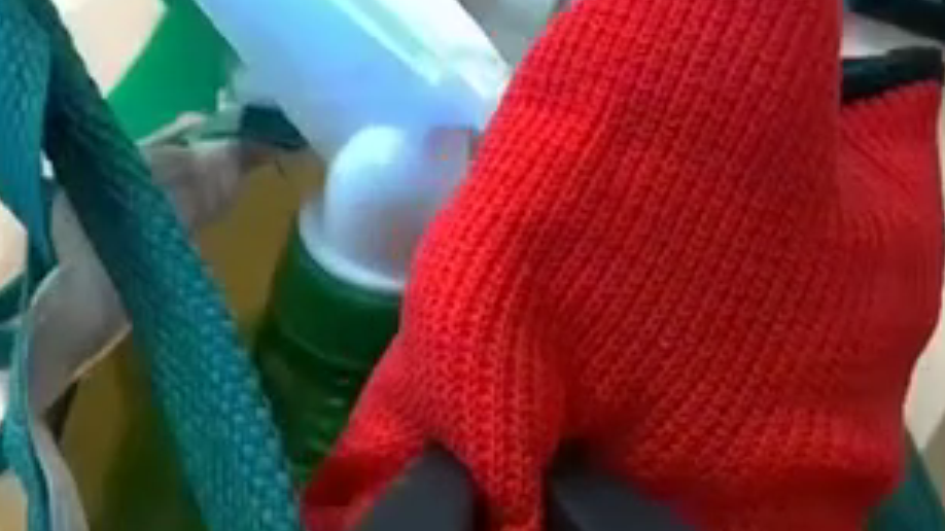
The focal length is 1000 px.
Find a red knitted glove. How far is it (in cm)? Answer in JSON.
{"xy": [693, 229], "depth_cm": 9.9}
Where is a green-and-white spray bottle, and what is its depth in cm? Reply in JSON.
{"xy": [307, 29], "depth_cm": 15.1}
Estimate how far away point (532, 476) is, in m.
0.093
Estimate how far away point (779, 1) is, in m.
0.098
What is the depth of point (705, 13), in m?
0.097
